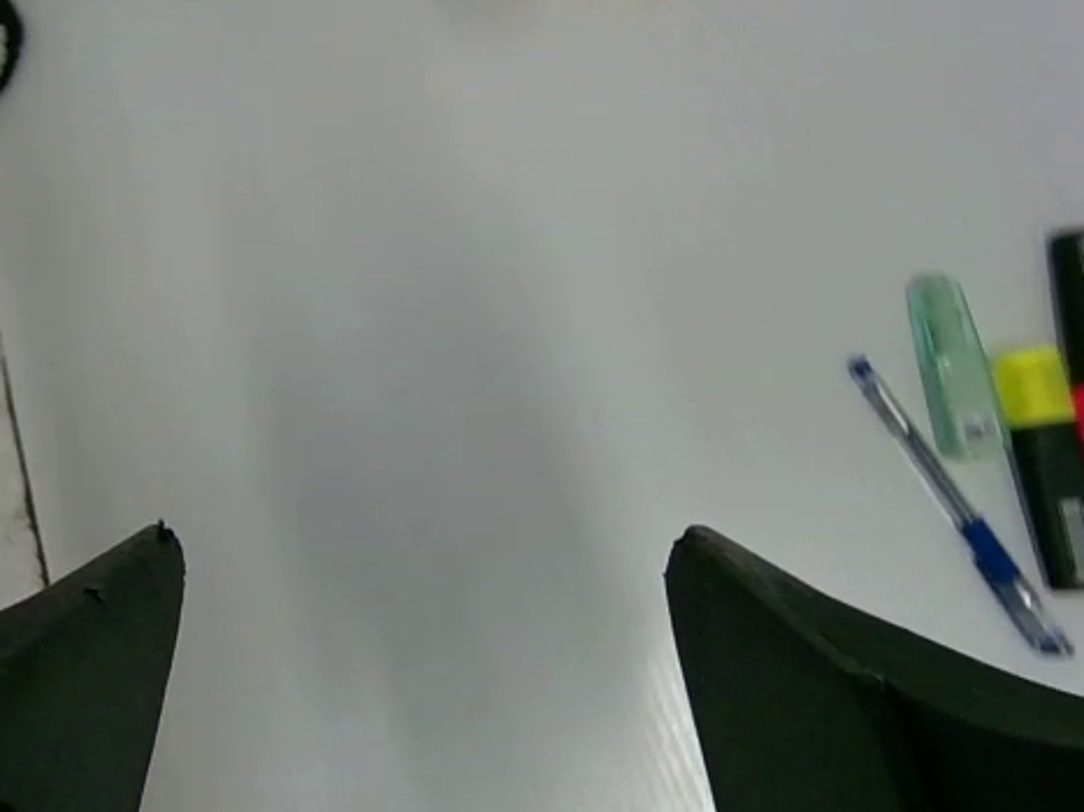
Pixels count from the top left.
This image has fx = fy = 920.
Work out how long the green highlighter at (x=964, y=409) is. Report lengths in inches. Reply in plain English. Approximately 3.4 inches.
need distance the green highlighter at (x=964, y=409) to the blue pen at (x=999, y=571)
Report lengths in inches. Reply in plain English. My estimate is 2.8 inches.
